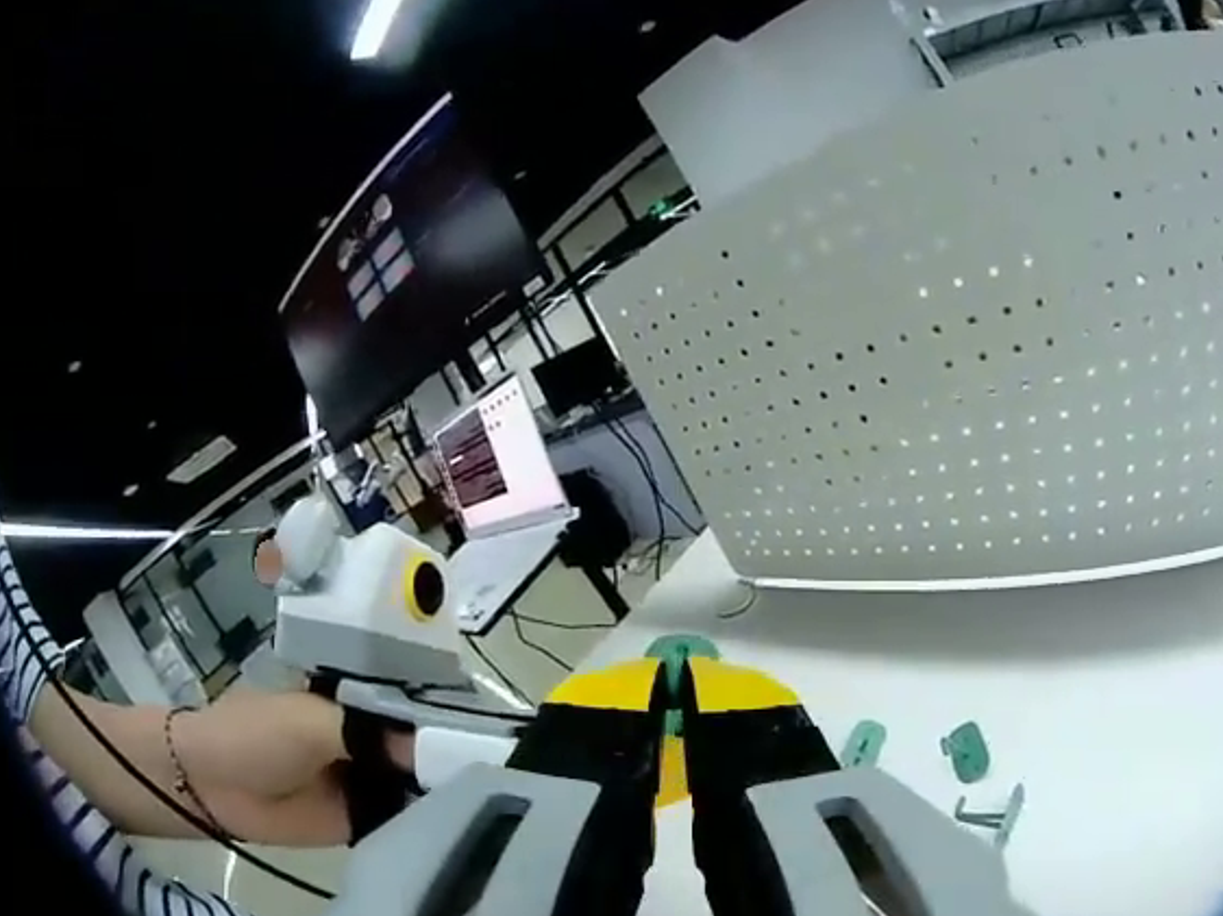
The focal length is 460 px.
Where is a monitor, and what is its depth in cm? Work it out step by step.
Pixel: (584, 375)
Endpoints: (566, 350), (591, 401)
Size in pixels = sqrt((591 - 566)^2 + (401 - 350)^2) = 57 px
Real size: about 36.8 cm
Depth = focal length * real size / size in pixels = 460 * 36.8 / 57 = 297.0 cm
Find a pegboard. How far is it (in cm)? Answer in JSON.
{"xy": [1015, 333], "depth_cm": 22.5}
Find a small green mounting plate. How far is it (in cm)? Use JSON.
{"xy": [967, 747], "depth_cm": 20.0}
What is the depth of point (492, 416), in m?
0.733
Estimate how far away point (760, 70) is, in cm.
202.2
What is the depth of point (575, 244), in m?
4.189
